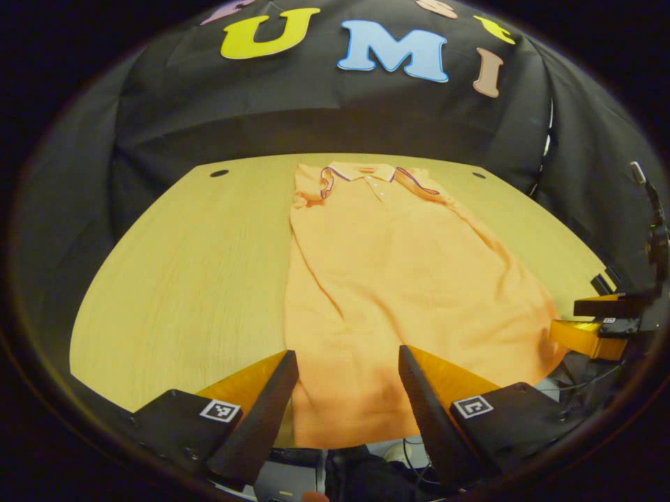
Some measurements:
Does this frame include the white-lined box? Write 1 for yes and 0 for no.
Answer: 0
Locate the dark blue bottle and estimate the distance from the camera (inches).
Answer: No dark blue bottle in this image.
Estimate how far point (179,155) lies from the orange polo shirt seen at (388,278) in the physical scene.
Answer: 34.4in.
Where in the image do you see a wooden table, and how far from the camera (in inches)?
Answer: (178,278), 9.8in
